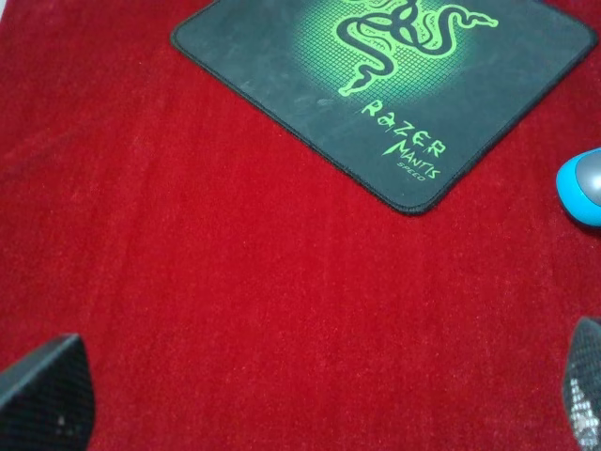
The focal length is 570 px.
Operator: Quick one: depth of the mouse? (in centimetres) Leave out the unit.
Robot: 37.1
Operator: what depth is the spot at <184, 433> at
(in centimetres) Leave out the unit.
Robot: 33.1
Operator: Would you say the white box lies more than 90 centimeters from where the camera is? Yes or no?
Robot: not visible
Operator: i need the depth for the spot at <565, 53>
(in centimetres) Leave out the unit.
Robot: 46.5
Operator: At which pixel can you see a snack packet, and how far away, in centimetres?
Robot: no snack packet in this image
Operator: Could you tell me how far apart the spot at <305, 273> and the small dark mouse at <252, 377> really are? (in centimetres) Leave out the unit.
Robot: small dark mouse not found
